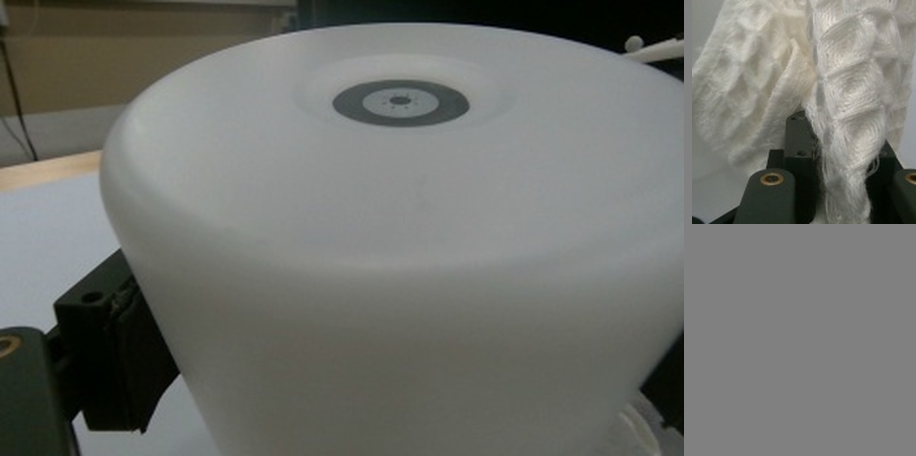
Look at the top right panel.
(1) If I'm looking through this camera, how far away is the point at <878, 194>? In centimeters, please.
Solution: 7.9 cm
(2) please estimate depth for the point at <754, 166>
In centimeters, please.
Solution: 11.3 cm
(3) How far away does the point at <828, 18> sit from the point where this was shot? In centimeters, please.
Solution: 8.1 cm
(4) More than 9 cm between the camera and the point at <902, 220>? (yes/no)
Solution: No
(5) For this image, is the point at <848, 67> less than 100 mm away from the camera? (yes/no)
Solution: Yes
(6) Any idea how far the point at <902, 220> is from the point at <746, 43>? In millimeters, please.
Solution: 71 mm
